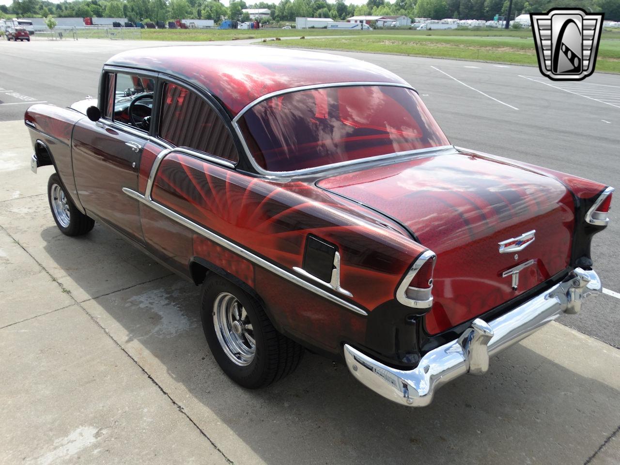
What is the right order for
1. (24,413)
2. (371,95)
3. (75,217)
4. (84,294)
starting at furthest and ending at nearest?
1. (75,217)
2. (84,294)
3. (371,95)
4. (24,413)

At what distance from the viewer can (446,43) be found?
39.6 m

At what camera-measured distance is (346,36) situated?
194 ft

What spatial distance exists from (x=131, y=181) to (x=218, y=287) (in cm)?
116

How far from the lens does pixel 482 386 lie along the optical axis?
3.27 meters

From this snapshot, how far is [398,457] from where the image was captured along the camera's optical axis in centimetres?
270

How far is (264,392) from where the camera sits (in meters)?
3.16

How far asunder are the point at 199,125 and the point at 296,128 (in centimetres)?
66

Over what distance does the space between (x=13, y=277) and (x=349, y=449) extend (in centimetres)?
333

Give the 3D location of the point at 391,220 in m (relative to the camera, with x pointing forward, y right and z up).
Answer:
(2.45, 0.38, 0.06)

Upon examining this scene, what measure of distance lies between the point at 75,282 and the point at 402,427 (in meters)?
3.00

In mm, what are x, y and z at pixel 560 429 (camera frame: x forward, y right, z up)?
(2912, 1378, -1087)

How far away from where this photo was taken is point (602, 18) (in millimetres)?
11375

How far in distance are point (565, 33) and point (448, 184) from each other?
15.8m

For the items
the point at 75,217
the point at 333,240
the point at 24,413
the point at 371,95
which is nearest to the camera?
the point at 333,240

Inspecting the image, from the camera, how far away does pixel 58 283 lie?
4414mm

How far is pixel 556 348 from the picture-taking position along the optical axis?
367cm

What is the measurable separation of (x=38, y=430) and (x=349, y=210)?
203 centimetres

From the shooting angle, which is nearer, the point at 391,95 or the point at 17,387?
the point at 17,387

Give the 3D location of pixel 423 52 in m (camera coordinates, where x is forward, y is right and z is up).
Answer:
(32.62, 6.98, 11.10)

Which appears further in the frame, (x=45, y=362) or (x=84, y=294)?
(x=84, y=294)

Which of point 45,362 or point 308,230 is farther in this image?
point 45,362

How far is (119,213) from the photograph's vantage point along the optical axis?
4047mm
